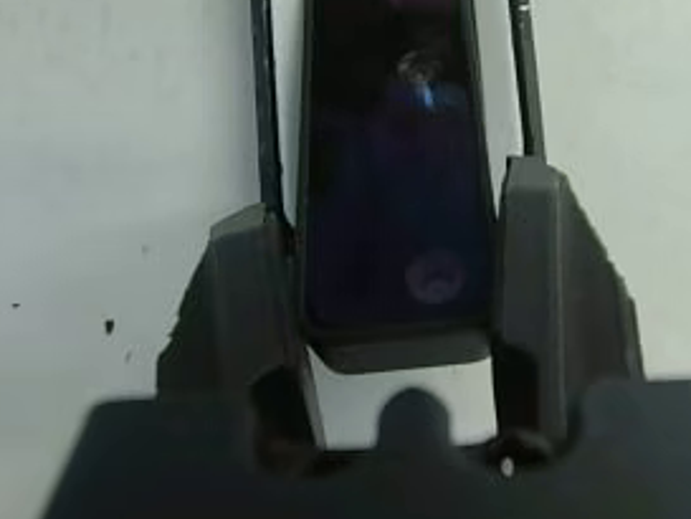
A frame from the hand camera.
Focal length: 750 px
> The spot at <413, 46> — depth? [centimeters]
11.9 cm
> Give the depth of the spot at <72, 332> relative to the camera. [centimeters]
15.3 cm
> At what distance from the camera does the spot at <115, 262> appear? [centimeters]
15.5 cm
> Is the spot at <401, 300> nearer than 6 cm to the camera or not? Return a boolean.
false
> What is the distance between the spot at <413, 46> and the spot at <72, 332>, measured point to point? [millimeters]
87 mm
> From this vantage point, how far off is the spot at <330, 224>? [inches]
4.3 in
